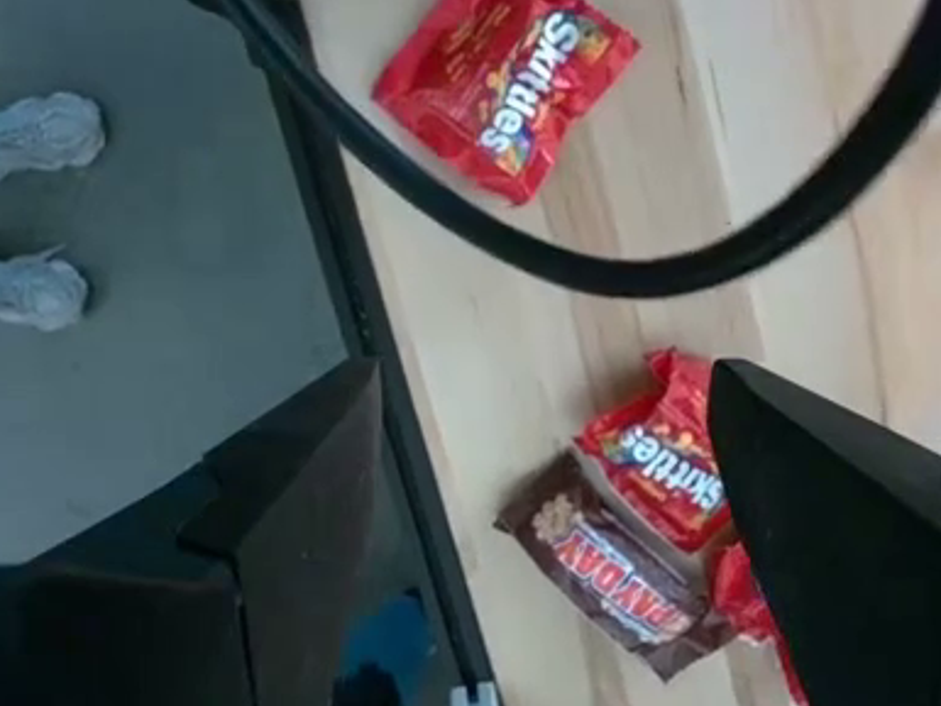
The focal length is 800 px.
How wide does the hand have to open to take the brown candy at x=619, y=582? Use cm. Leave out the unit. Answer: 3.5
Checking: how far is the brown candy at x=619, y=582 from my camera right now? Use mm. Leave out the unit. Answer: 304
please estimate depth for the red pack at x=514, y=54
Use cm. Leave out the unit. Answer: 28.6
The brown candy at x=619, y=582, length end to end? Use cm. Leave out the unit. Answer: 9.5
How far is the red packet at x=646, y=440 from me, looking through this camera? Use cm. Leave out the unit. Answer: 29.6
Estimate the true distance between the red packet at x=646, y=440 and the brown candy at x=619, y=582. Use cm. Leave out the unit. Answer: 5.8
